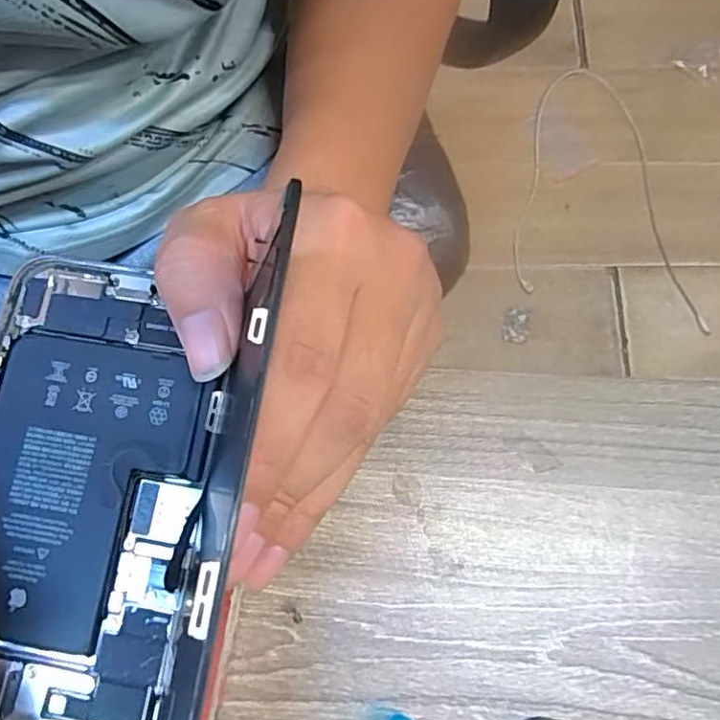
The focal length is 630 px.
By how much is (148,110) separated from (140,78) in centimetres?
1.6

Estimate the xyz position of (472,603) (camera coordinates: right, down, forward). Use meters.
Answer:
(0.037, 0.083, 0.220)

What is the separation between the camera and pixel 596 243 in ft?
3.53

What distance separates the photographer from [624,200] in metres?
1.10

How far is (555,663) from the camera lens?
0.22 meters

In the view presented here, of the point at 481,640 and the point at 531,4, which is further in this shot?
the point at 531,4

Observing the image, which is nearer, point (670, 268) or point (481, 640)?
point (481, 640)

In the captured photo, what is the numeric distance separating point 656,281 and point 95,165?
3.158 feet

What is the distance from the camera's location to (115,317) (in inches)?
7.56

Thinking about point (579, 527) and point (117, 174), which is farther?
point (117, 174)

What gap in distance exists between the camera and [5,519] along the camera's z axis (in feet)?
0.56

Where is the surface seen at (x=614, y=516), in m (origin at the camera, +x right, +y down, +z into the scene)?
(0.086, 0.054, 0.231)

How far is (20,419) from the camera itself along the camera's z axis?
0.18m

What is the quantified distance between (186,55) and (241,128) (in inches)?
2.70

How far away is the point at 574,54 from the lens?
1170mm

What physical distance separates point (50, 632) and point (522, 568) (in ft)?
0.50

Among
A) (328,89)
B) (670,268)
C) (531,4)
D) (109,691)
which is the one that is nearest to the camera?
(109,691)

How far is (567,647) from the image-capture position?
0.22 m

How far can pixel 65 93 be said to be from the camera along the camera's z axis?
285 millimetres

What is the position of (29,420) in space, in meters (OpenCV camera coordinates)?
(-0.100, 0.018, 0.180)

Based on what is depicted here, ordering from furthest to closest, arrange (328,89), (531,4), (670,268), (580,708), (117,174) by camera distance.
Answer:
(670,268)
(531,4)
(117,174)
(328,89)
(580,708)

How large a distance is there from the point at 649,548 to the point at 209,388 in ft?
0.52

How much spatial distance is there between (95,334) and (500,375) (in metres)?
0.14
